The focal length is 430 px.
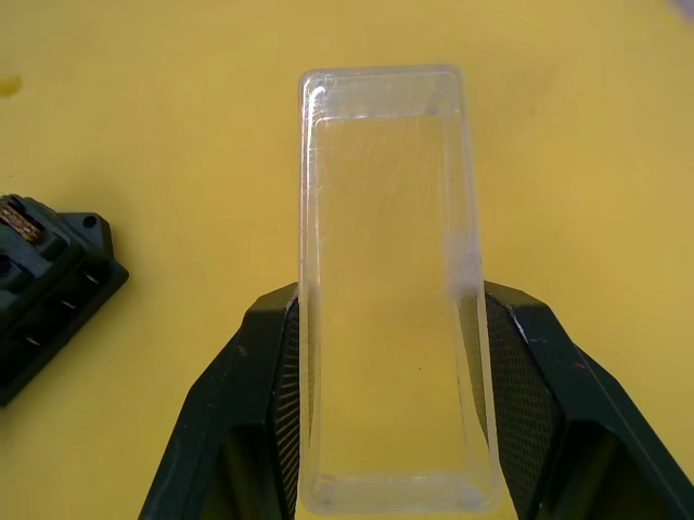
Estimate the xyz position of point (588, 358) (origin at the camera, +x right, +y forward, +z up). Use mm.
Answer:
(37, 65, -15)

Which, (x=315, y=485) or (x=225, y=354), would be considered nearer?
(x=225, y=354)

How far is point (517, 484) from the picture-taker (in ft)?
0.229

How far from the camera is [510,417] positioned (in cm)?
7.3

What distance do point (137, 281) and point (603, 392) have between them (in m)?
0.159

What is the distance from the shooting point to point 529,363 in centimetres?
6.5

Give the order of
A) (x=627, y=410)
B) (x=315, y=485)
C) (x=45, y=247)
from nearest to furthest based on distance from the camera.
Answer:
(x=627, y=410) < (x=315, y=485) < (x=45, y=247)

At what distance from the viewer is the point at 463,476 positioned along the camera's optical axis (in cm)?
8.4

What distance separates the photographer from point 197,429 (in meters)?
0.058

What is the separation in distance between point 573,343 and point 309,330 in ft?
0.161

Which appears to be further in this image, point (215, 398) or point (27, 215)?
point (27, 215)

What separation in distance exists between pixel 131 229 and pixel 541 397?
0.534ft

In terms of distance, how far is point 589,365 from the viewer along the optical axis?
64 mm

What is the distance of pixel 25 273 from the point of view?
13.9cm

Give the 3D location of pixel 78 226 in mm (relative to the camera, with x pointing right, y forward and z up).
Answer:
(-103, 160, 13)

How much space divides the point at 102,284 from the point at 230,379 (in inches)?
4.65

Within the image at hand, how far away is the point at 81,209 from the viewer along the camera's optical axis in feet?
0.571
